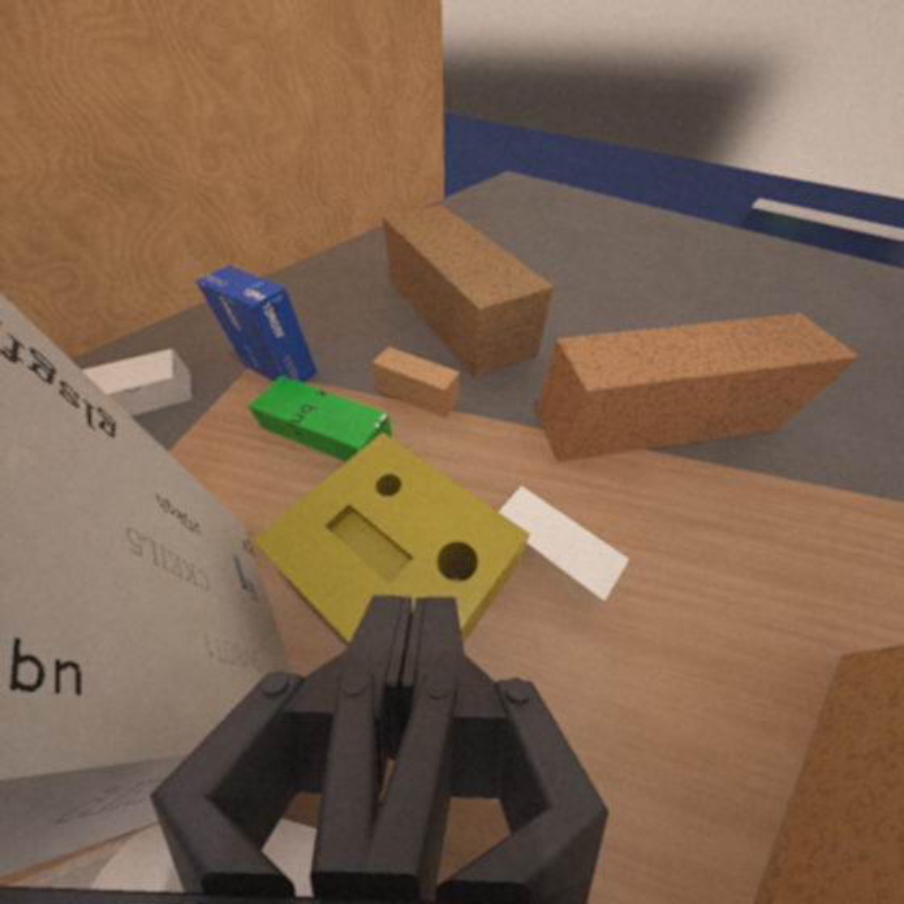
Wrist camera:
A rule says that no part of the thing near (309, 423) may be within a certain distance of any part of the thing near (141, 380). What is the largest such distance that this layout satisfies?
approx. 0.071 metres
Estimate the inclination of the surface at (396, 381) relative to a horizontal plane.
approx. 89 degrees
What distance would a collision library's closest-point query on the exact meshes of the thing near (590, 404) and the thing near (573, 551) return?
approx. 0.047 metres
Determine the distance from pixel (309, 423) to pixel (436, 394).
approx. 0.087 metres
